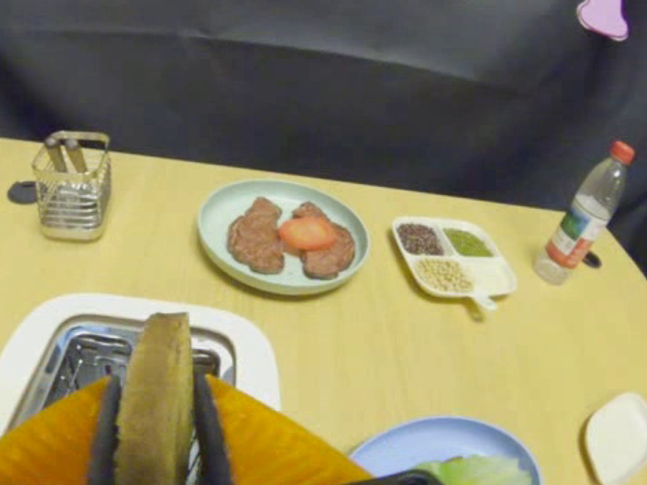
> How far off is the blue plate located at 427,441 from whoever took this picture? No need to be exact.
approx. 33cm
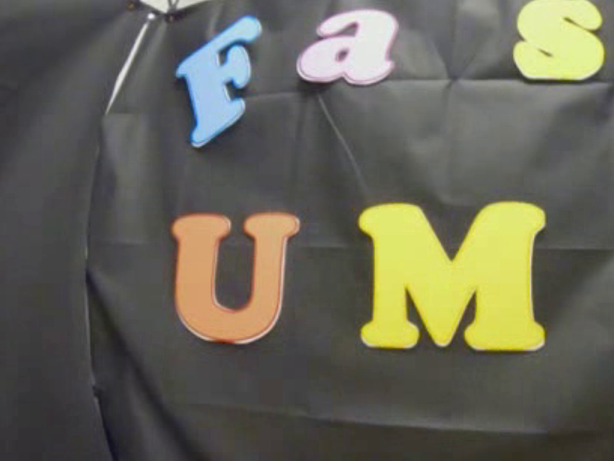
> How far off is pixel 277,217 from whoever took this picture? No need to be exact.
approx. 105cm
